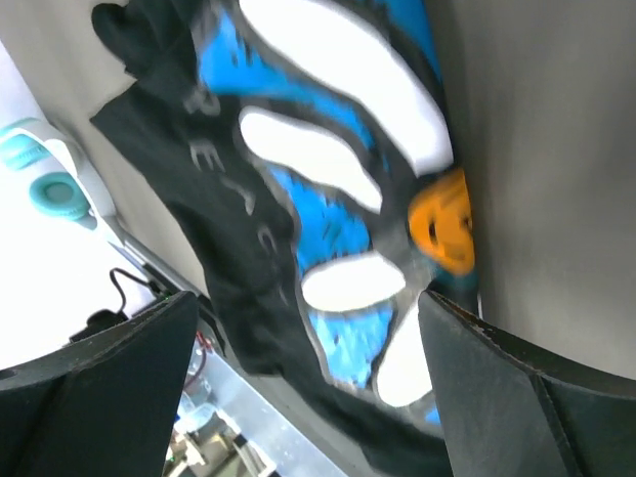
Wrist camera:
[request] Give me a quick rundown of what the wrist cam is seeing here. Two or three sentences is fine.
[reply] The gripper's two dark jaws are at the bottom of the frame, pointing at a crumpled printed garment on a grey surface. On the left there's a white area with teal ring-shaped parts and some dark cables. The bottom left is cluttered with a clear plastic-looking item and other small things that are hard to make out.
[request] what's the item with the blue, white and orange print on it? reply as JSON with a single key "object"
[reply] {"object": "black shirt"}
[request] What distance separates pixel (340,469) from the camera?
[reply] approx. 46 centimetres
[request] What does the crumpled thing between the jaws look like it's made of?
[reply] soft fabric
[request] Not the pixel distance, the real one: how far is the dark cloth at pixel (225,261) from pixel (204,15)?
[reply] approx. 17 centimetres
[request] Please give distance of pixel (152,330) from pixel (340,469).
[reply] approx. 44 centimetres
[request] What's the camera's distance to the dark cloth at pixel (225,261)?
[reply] approx. 29 centimetres
